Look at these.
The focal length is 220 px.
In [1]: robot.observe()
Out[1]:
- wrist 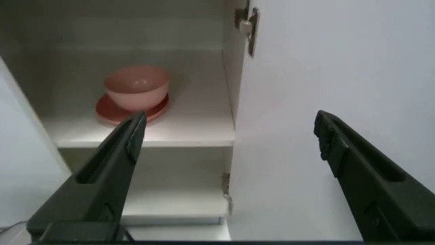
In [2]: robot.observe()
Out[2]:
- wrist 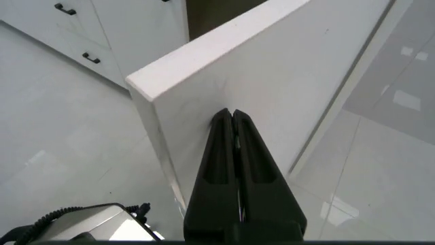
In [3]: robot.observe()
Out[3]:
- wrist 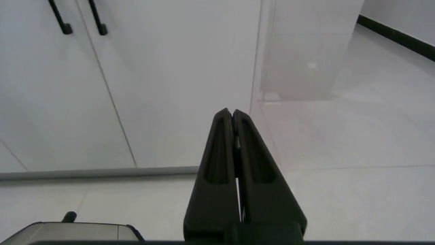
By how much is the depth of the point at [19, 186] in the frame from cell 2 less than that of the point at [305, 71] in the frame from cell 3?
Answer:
391 millimetres.
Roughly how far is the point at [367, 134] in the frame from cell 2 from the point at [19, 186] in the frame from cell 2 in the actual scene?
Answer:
1414 millimetres.
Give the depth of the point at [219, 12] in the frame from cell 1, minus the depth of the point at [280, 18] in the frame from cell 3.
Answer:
-334 millimetres.
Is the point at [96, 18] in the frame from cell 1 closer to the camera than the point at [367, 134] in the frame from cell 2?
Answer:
Yes.
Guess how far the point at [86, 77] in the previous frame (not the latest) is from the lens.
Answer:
1234 millimetres.
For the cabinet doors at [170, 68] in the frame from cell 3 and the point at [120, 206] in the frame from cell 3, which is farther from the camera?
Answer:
The point at [120, 206] in the frame from cell 3.
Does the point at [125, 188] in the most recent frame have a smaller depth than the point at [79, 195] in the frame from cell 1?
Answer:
No.
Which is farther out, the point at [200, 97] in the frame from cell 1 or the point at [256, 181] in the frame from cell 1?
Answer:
The point at [200, 97] in the frame from cell 1.
